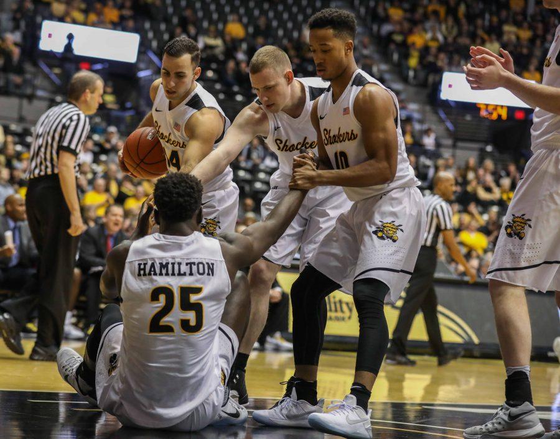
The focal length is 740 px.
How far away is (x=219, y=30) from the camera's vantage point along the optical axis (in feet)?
68.5

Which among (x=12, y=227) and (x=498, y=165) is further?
(x=498, y=165)

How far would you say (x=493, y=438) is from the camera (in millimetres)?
3754

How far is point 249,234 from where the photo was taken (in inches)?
142

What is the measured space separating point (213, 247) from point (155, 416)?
0.83 m

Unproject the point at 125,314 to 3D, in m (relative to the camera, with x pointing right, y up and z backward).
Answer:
(-0.71, -0.43, -3.36)

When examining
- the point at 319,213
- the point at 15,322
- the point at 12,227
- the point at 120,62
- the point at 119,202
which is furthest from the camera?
the point at 120,62

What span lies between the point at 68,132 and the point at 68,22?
1173cm

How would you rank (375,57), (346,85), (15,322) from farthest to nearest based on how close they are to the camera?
(375,57)
(15,322)
(346,85)

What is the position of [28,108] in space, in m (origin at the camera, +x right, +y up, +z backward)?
(-5.30, 2.34, -15.50)

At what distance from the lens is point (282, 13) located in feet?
72.7

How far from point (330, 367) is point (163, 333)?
177 inches

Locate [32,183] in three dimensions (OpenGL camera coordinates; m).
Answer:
(-2.18, 0.31, -6.47)

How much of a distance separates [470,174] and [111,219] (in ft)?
35.7

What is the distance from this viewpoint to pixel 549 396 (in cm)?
637

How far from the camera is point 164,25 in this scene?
19328 mm

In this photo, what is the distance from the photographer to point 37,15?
17.0 meters

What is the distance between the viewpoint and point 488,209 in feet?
54.9

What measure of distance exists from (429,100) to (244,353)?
1796cm

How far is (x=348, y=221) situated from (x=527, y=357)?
1.17 metres

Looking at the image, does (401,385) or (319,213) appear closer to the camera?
(319,213)

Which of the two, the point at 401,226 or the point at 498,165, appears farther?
the point at 498,165

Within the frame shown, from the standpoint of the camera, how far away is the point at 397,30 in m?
23.2
